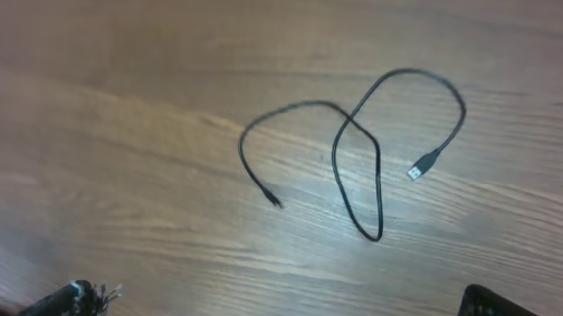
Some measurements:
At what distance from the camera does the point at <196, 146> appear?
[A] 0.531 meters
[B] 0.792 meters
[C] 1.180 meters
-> A
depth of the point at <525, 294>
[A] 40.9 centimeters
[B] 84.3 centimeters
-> A
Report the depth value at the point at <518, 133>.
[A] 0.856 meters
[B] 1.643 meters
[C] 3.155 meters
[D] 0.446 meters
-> D
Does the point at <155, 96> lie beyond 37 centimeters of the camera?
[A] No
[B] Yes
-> B
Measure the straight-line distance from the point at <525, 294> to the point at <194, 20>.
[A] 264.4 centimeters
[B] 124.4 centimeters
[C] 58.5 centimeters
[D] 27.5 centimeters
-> C
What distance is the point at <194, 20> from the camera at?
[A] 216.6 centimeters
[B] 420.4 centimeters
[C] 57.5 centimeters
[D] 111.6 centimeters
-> C
